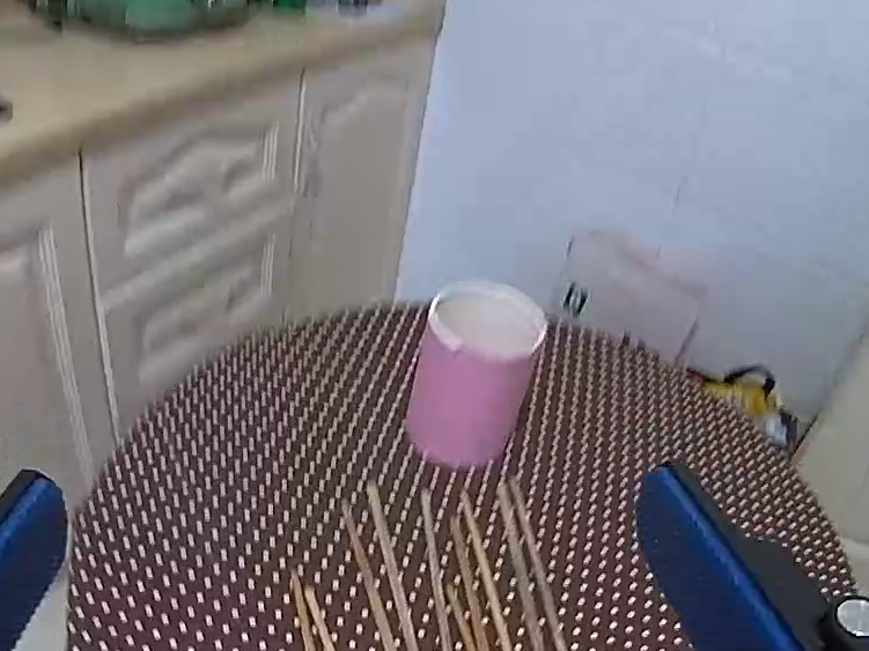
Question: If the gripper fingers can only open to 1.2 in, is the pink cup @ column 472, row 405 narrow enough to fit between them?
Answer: No

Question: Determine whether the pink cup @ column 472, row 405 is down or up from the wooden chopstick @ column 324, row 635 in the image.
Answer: Up

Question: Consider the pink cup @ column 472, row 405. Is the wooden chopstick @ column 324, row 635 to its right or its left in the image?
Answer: Left

